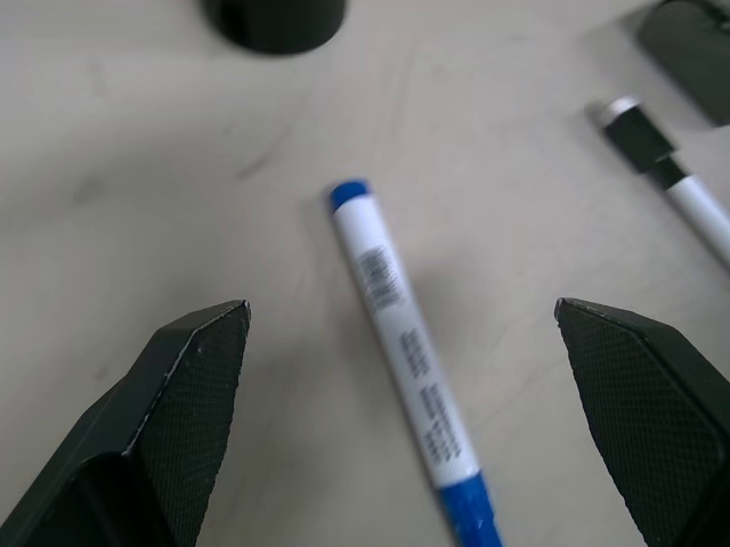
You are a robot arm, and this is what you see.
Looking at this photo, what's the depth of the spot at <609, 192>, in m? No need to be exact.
0.16 m.
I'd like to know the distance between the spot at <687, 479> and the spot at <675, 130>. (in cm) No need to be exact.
16 cm.
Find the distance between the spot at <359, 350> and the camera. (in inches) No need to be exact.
6 in.
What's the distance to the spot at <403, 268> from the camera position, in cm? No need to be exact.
15 cm.
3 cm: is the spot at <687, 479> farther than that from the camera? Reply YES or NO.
YES.
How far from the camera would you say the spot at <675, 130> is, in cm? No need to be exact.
18 cm.
